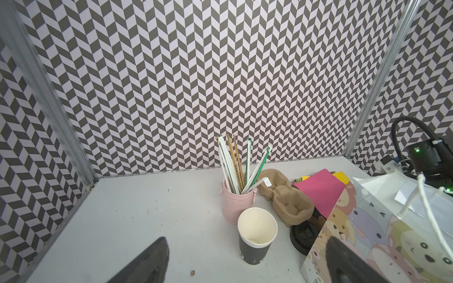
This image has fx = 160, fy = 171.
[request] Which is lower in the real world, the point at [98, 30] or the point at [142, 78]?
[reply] The point at [142, 78]
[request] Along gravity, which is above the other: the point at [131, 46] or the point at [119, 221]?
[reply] The point at [131, 46]
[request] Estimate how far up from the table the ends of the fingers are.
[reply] 12.6 in
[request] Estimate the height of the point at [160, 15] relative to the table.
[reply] 18.8 in
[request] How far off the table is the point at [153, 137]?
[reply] 5.1 in
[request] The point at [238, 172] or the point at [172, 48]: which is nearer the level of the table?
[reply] The point at [238, 172]
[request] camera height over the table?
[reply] 16.2 in
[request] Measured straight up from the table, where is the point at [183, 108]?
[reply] 9.1 in
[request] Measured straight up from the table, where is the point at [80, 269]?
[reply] 0.0 in
